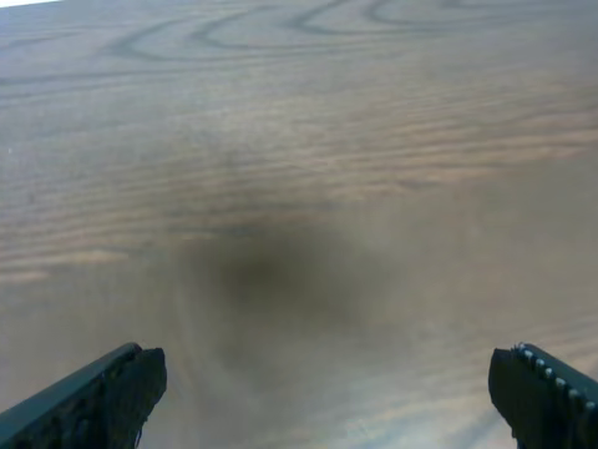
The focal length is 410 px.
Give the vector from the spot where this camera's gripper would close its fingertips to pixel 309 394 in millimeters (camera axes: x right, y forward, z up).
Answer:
(1, 196, -88)

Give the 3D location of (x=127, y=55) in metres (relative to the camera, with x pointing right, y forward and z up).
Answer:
(-0.184, 0.450, 0.182)

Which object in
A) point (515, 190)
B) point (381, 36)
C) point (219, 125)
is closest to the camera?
point (515, 190)

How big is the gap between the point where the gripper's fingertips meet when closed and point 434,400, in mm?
232

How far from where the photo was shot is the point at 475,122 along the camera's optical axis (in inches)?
15.87

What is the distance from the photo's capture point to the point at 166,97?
0.421 m

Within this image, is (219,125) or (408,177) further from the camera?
(219,125)

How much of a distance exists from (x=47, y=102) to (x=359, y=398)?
0.404 m

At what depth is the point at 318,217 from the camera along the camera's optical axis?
35.6 cm

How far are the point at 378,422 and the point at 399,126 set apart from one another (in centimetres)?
27.0

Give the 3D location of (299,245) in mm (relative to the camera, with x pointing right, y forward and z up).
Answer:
(1, 344, -17)

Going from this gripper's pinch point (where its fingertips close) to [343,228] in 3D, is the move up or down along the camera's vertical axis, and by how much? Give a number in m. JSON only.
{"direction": "up", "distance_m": 0.030}

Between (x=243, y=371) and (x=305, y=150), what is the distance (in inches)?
8.06

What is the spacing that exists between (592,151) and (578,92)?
8.2 cm

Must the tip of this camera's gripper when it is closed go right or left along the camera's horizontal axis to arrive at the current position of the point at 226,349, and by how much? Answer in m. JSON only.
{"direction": "left", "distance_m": 0.060}

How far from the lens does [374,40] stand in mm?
460

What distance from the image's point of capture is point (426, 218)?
0.354 meters

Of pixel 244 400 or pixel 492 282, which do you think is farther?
pixel 492 282

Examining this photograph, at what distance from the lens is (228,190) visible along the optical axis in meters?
0.370

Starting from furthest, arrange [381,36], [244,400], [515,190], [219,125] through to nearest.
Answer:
1. [381,36]
2. [219,125]
3. [515,190]
4. [244,400]

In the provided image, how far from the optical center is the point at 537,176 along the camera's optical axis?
0.372 m

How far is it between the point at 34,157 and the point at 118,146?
0.075 metres

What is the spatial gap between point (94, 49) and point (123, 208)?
0.211 m

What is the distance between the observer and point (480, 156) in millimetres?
384

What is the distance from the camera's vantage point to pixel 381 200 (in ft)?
1.191

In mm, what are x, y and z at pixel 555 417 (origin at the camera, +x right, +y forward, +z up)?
(43, 65, -33)
